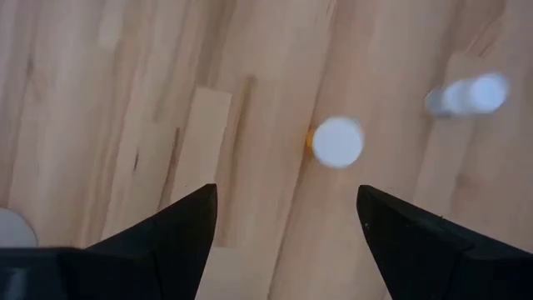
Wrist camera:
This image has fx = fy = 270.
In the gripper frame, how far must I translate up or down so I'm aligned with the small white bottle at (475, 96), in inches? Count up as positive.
0.8
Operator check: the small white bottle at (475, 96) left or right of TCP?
right
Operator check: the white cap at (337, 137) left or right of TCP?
right
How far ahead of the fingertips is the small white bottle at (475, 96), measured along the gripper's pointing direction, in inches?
5.9
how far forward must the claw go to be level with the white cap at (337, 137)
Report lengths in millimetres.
135
